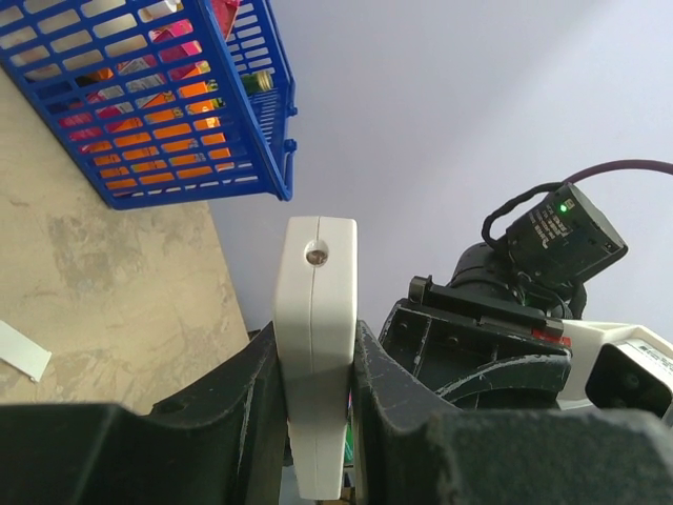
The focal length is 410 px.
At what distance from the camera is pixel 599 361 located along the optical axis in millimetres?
227

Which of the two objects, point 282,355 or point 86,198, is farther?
point 86,198

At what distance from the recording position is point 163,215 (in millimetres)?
580

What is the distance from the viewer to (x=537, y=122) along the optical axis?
71.9 centimetres

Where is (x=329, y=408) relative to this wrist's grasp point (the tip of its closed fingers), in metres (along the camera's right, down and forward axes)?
(0.004, 0.021, -0.026)

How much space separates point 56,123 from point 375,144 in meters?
0.497

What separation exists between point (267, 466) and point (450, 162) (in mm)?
719

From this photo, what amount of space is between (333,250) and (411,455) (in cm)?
6.6

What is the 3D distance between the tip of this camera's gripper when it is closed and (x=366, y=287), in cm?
65.8

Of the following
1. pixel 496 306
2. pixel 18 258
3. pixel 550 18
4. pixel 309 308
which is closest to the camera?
pixel 309 308

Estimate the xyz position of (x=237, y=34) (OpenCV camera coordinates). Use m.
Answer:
(-0.172, -0.359, 0.658)

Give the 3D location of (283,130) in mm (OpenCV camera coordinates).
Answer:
(-81, -169, 554)

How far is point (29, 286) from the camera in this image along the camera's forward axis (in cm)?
33.7

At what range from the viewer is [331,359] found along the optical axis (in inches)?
4.11

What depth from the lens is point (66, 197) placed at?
40.1 centimetres

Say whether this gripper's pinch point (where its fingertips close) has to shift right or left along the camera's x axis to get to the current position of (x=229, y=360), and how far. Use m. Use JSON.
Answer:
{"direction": "left", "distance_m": 0.019}

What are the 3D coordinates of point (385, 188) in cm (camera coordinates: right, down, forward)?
(7.8, -12.4, 76.3)

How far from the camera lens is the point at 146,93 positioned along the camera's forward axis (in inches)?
14.52

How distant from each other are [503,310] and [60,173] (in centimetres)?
42.3

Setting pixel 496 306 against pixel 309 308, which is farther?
pixel 496 306

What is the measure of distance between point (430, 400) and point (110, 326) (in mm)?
432

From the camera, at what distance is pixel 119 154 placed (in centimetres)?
41.0

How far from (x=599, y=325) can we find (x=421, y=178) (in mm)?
556

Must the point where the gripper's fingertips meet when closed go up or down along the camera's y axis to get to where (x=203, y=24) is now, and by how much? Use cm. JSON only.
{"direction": "up", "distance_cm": 20.8}

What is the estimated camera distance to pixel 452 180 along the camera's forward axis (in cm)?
75.1

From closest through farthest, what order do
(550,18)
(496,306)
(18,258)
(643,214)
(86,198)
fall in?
(496,306) < (18,258) < (86,198) < (550,18) < (643,214)

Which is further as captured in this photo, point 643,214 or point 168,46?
point 643,214
